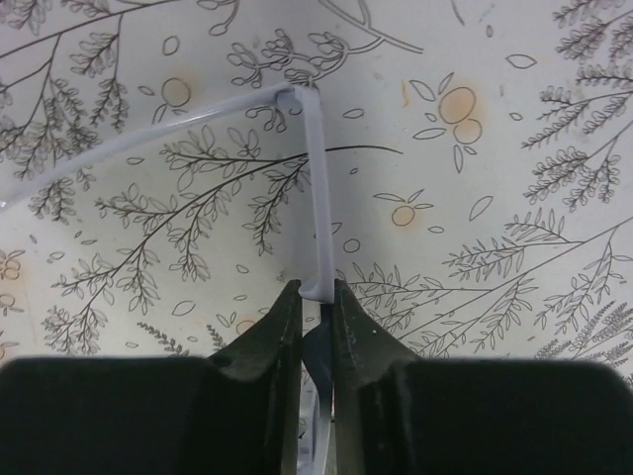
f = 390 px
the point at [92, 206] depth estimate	139 mm.
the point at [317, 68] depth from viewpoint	125 mm.
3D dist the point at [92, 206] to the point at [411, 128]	117 mm.
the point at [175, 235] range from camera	145 mm.
